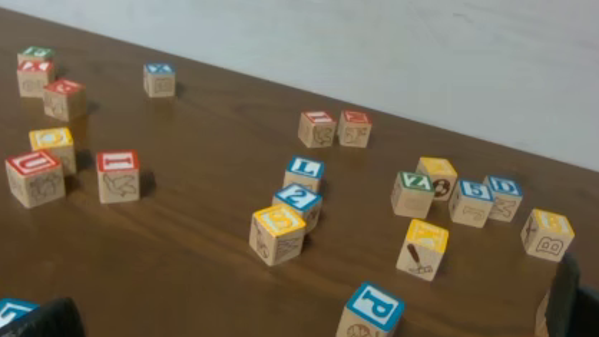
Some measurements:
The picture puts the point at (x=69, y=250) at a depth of 33 cm.
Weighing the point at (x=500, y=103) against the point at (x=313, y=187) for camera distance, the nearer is the point at (x=313, y=187).
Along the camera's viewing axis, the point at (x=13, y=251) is 32 cm out.
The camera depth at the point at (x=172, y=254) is 34 cm.
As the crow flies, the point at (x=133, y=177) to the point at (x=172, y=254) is 7 cm.
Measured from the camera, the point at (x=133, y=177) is 37 cm away.
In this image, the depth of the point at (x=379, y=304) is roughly 29 cm.
